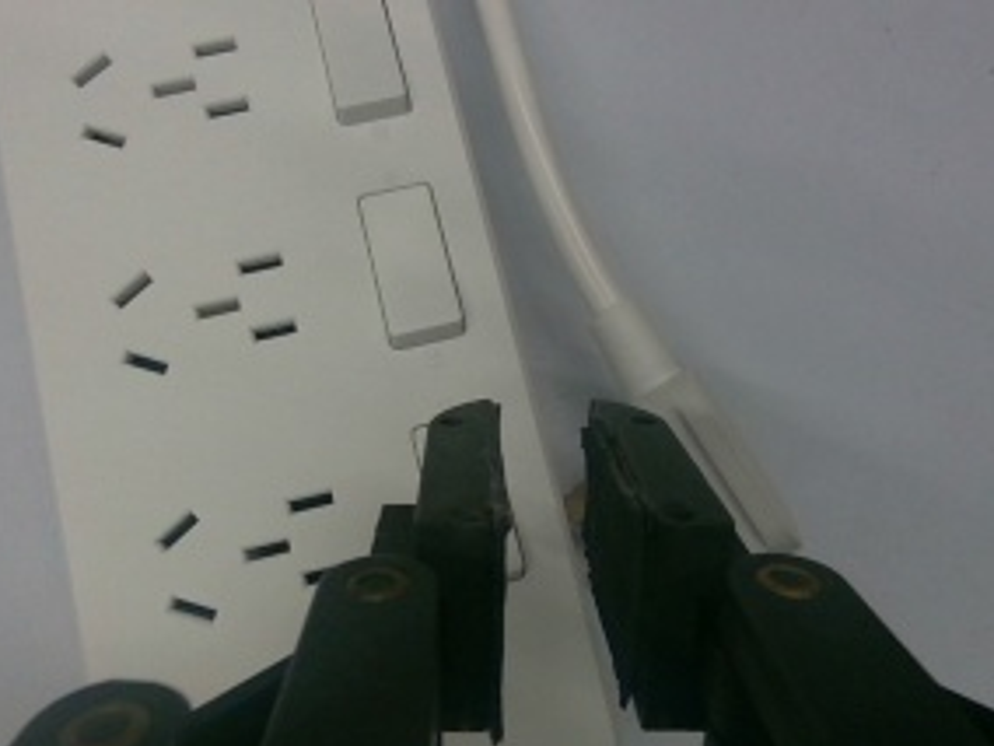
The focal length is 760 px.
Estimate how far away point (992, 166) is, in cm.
17.4
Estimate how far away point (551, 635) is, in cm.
13.0
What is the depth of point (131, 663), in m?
0.127
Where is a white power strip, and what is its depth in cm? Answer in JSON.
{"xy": [257, 264], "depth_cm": 13.8}
